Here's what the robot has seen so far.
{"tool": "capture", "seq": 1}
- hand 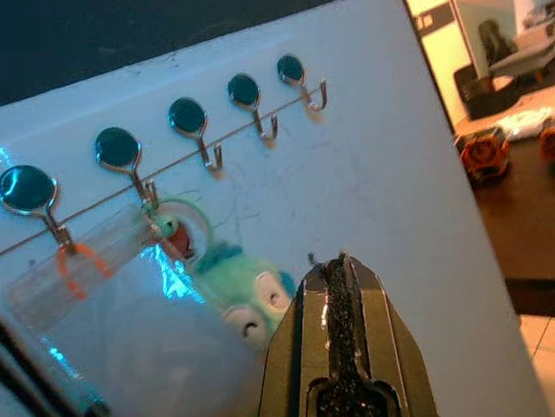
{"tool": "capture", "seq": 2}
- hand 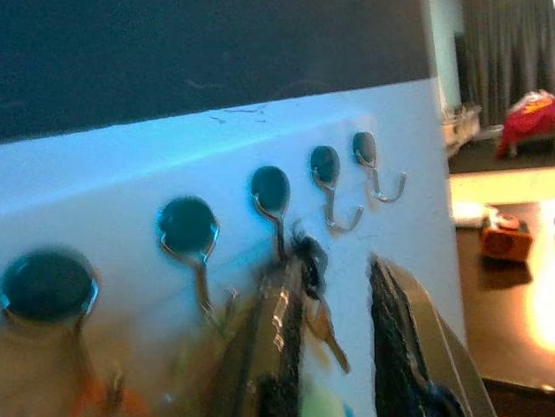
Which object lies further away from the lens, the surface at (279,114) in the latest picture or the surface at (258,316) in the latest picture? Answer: surface at (279,114) in the latest picture
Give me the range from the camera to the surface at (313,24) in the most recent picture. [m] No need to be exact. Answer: 0.19
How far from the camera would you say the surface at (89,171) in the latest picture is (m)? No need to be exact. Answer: 0.10
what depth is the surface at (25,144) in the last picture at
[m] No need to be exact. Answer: 0.09
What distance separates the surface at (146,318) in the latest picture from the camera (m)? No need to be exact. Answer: 0.11
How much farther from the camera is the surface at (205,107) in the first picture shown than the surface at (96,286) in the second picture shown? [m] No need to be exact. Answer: 0.13
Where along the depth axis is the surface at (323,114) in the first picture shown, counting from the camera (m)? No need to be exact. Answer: 0.28
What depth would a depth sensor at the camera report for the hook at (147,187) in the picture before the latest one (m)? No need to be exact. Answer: 0.20
